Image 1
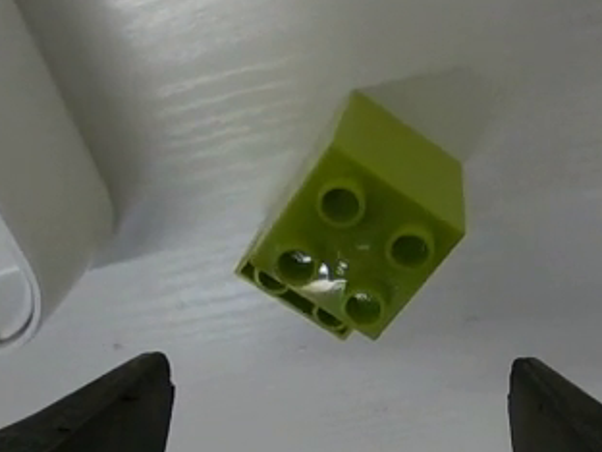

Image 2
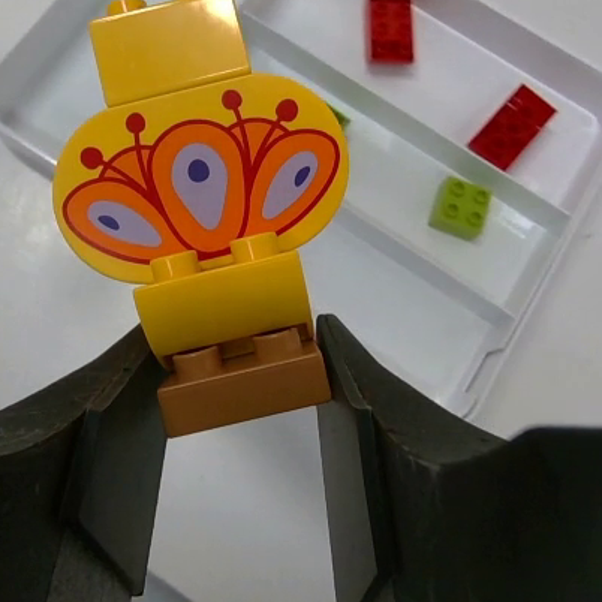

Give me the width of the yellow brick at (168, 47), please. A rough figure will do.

2 cm

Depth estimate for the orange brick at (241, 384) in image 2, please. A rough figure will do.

11 cm

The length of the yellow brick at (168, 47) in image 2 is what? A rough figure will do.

3 cm

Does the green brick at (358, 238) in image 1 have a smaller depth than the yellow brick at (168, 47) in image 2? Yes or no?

No

